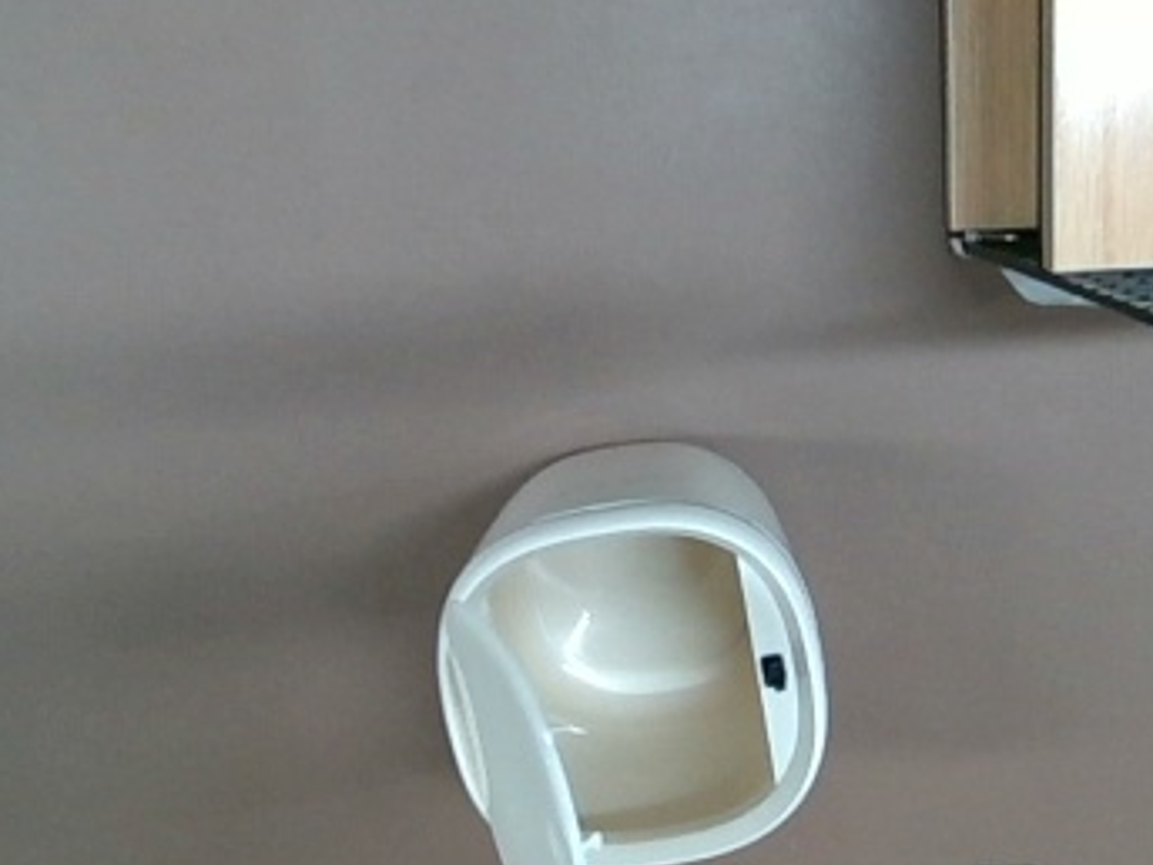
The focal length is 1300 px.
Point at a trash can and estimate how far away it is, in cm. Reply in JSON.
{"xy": [675, 682], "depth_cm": 52.4}
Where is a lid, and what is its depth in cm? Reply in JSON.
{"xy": [521, 802], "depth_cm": 42.5}
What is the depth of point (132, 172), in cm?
54.4
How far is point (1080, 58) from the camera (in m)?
0.39
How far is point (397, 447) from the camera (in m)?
0.57
